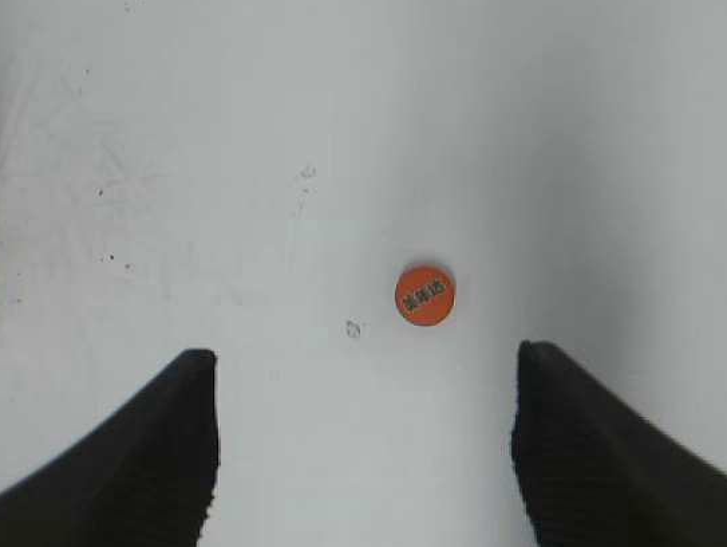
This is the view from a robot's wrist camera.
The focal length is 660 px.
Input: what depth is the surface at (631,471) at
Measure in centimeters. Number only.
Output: 8
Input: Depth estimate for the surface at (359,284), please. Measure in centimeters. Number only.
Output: 33
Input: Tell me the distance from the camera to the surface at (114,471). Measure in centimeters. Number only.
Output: 8
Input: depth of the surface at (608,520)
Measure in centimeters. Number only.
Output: 8
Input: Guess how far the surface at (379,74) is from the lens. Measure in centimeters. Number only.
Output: 33
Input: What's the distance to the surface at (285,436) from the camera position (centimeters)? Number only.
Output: 33
